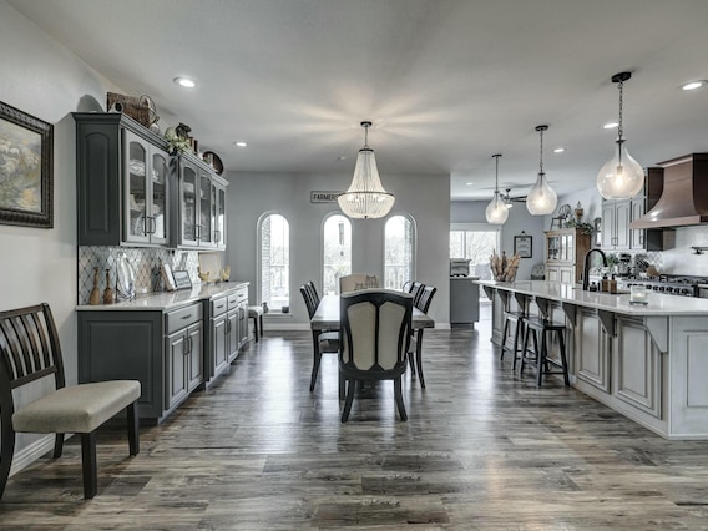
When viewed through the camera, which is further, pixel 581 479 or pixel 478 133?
pixel 478 133

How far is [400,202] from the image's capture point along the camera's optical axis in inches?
276

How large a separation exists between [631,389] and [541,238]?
314 inches

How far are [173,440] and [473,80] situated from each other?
3492 mm

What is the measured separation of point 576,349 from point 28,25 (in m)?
4.91

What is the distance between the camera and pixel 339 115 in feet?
13.5

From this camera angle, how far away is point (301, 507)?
209cm

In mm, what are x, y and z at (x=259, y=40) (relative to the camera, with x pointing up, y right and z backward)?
(1479, -618, -2719)

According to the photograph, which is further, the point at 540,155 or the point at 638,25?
the point at 540,155

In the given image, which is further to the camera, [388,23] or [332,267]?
[332,267]

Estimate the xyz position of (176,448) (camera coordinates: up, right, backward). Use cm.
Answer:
(-121, -118, -275)

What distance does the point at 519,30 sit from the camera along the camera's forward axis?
8.39 feet

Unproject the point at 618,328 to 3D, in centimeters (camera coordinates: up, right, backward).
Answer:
(-51, 213, -329)

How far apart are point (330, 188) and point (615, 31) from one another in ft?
15.9

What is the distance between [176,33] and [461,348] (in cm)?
478

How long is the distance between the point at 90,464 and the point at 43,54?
252cm

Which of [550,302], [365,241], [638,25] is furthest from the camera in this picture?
[365,241]

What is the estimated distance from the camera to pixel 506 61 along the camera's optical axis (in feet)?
9.73

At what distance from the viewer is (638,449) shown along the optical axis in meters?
2.68

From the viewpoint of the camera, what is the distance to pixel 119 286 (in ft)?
11.2

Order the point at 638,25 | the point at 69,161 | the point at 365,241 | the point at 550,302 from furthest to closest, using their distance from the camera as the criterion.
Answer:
1. the point at 365,241
2. the point at 550,302
3. the point at 69,161
4. the point at 638,25

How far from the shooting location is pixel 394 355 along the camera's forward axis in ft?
10.4

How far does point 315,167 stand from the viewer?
258 inches
